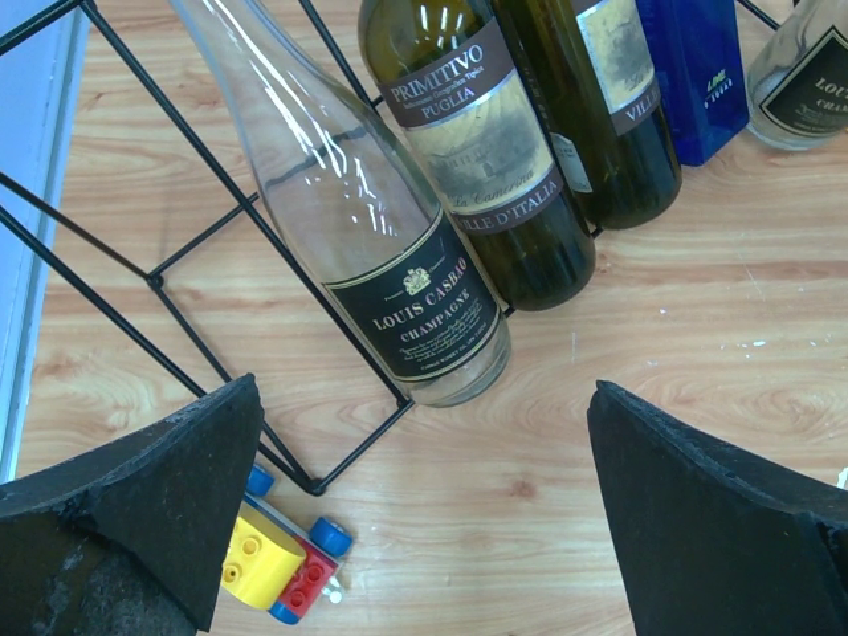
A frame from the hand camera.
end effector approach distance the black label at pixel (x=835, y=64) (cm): 25.7
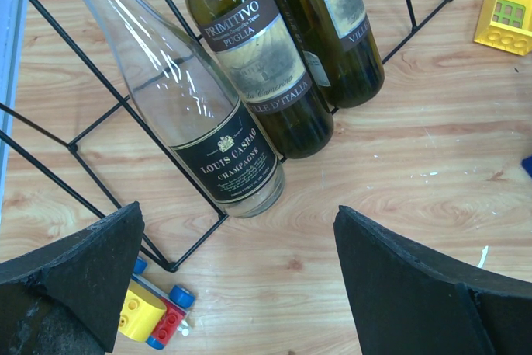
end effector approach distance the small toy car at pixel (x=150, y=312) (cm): 0.6
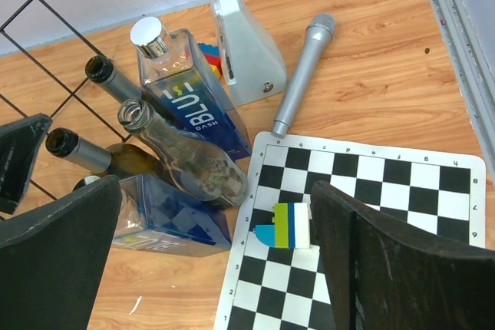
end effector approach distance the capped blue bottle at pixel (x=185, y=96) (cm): 19.0
